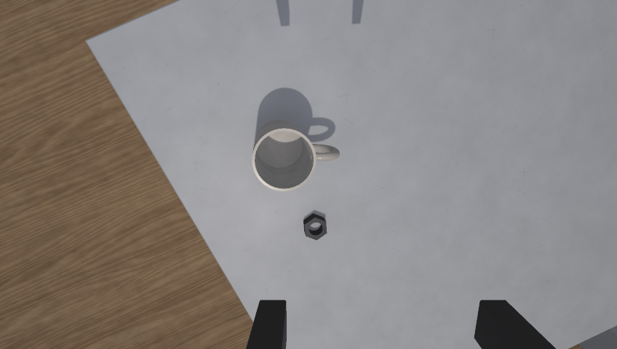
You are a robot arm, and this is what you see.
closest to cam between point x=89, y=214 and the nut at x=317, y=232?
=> The nut at x=317, y=232.
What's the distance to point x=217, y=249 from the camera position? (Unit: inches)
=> 18.4 inches.
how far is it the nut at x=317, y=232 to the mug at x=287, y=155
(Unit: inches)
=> 4.9 inches.
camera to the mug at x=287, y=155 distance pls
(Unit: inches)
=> 17.4 inches.
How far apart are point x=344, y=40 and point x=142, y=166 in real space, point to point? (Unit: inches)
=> 45.4 inches.
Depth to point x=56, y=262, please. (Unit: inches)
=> 53.0 inches.
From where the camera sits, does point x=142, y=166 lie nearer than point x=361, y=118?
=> No.
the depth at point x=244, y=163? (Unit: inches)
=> 17.3 inches.
